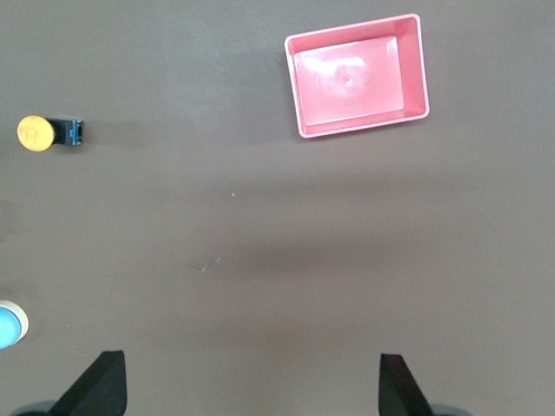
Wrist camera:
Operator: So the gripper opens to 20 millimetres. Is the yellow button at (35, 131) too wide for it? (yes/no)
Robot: yes
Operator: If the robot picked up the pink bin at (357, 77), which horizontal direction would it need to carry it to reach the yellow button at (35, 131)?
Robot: left
